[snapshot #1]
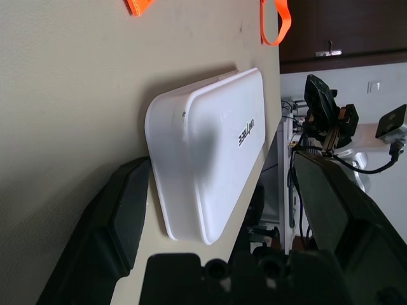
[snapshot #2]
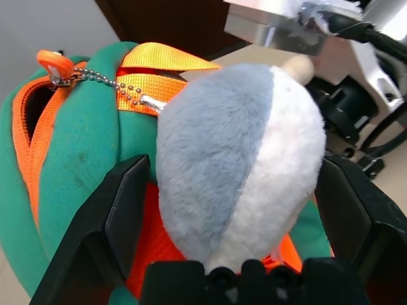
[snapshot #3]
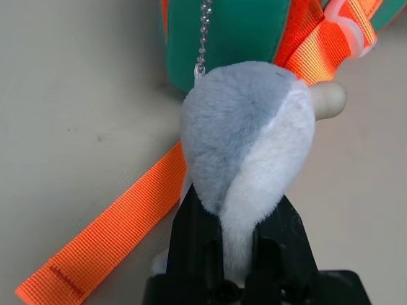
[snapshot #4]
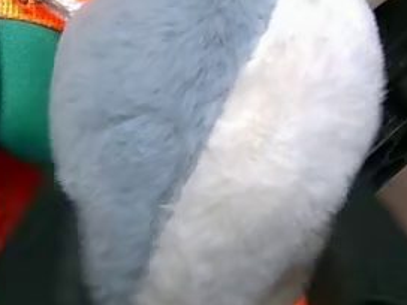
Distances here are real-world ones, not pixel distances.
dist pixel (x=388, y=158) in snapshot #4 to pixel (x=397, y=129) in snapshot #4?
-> 1.4 cm.
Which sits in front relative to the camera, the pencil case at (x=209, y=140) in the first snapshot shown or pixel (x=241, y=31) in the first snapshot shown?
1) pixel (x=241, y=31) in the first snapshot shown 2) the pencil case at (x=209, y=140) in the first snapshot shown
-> 2
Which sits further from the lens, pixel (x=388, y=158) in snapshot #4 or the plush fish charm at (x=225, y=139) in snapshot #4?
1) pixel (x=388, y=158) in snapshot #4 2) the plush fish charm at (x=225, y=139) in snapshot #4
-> 1
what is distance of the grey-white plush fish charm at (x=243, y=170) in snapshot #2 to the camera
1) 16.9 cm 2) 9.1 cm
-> 2
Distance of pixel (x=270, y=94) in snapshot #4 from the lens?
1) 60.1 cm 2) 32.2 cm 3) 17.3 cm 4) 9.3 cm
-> 4
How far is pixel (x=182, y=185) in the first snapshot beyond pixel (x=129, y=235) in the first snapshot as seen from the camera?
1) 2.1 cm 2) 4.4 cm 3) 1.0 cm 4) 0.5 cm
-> 2
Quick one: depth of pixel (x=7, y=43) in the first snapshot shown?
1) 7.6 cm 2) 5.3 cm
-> 1
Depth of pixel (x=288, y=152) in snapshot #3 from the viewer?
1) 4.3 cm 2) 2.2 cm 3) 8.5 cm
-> 3
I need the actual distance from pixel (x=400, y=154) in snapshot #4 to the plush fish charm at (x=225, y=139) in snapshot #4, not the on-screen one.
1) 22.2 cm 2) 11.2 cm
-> 2
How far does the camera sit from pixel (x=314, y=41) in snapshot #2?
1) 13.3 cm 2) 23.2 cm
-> 1
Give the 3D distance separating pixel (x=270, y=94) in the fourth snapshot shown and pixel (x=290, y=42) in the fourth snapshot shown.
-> 0.9 cm.
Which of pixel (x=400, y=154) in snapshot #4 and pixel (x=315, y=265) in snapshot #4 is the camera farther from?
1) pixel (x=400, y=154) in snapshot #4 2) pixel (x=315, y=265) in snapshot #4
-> 1
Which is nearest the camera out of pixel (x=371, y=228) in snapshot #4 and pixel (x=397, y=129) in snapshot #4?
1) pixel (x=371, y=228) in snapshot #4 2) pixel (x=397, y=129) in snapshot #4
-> 1
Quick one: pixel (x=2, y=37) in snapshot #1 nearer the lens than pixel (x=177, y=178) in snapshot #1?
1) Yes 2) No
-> 1
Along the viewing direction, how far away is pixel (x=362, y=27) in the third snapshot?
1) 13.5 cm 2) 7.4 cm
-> 1
